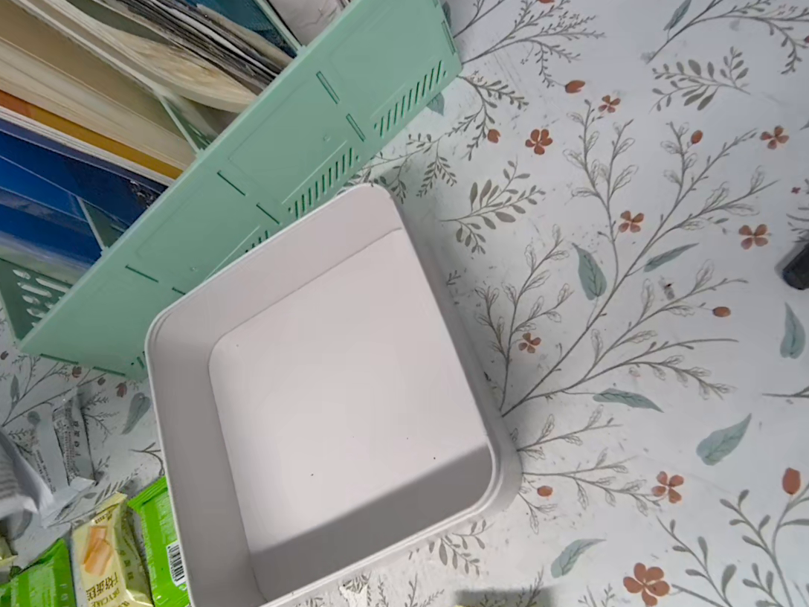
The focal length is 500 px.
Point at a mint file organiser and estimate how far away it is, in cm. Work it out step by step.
Location: (383, 59)
Opposite edges: (25, 350), (447, 24)
Size in the image = sqrt((447 - 25)^2 + (350 - 24)^2) = 533 px
Actual size ≈ 33.2 cm
Distance from the camera = focal length * actual size / size in the image = 500 * 33.2 / 533 = 31.1 cm
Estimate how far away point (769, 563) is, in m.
0.24
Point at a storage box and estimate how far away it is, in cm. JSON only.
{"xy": [333, 434], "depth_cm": 32.5}
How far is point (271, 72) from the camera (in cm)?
32.7
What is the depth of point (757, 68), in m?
0.29
